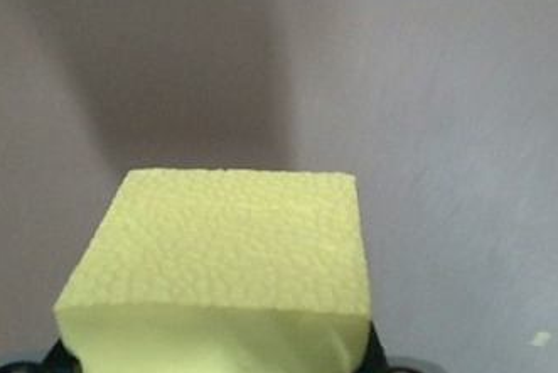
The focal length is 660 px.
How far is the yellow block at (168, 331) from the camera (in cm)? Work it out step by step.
Physical span: about 5.6 cm
Opposite edges: (61, 331), (366, 331)
Span in the image = 366 - 61 = 305 px
Distance from the camera = focal length * physical span / span in the image = 660 * 5.6 / 305 = 12.1 cm
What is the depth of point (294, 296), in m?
0.12
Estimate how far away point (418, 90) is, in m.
0.23
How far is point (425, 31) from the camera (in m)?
0.22
